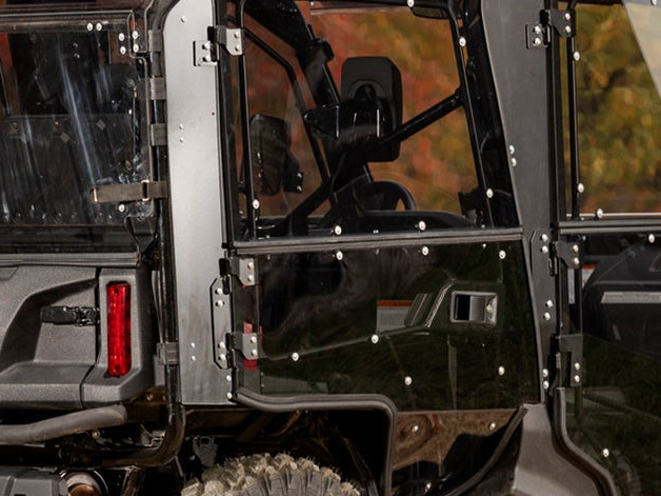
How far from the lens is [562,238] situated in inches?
556

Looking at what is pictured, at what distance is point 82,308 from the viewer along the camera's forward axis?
501 inches

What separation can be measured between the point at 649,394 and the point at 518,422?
60 centimetres

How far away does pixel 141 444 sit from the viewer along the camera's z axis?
513 inches

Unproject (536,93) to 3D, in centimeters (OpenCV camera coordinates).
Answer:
(65, -49, 1408)

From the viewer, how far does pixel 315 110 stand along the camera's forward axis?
43.5ft

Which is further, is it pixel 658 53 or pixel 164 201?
pixel 658 53

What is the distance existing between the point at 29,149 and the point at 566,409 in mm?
2217

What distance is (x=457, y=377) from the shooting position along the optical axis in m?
13.7

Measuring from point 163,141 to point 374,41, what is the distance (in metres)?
1.36

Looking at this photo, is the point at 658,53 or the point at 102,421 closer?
the point at 102,421

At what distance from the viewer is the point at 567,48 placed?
1428 centimetres

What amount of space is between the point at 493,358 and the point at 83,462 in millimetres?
1426

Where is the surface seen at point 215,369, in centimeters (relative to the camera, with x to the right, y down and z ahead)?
(-32, 34, 1246)

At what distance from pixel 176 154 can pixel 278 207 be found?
1.68 ft

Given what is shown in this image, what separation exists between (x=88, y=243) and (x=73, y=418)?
1.82ft

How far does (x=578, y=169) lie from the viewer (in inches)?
559

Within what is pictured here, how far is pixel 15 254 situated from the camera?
1299 cm

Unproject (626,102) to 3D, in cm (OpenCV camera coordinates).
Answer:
(97, -48, 1457)

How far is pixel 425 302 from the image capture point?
13467mm
